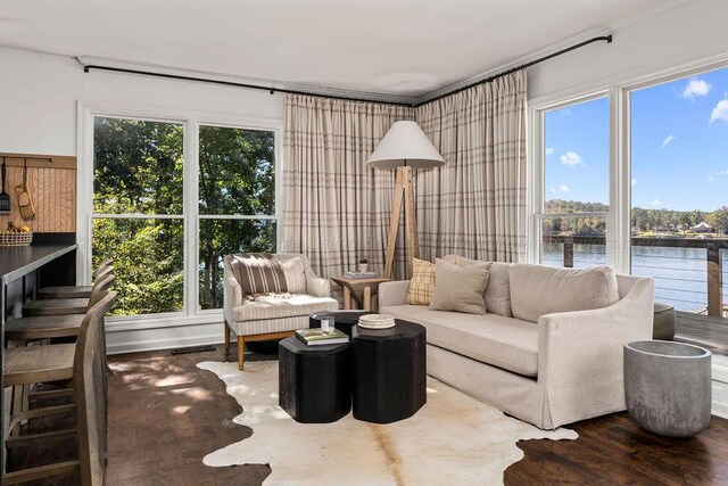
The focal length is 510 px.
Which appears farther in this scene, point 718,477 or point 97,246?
point 97,246

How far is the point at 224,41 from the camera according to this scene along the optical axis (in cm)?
398

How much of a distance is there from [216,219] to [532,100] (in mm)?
3125

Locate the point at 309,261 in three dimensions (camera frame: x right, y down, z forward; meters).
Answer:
(-0.56, 0.19, 5.21)

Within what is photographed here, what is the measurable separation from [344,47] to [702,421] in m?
3.48

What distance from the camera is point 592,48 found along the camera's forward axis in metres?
3.83

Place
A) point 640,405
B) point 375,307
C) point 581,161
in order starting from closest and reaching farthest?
point 640,405, point 581,161, point 375,307

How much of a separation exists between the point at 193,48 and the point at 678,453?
427 centimetres

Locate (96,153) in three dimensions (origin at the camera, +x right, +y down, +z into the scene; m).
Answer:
(-2.42, -0.81, 4.57)

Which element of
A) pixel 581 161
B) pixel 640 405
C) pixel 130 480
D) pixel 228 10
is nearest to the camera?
pixel 130 480

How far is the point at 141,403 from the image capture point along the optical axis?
127 inches

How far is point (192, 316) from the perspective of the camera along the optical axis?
4840 mm

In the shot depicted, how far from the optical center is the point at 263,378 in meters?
3.70

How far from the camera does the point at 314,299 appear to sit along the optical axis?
425 centimetres

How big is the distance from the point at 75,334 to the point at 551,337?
2375 millimetres

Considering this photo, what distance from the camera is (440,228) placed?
5.34 metres

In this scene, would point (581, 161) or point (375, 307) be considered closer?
point (581, 161)

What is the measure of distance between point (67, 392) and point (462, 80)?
4219mm

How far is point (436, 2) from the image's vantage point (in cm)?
329

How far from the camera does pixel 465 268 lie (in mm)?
4027

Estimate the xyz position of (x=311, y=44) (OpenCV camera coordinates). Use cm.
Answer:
(-42, -158, 404)

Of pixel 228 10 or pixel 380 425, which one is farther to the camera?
pixel 228 10

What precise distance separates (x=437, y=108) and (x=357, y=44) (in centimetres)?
155
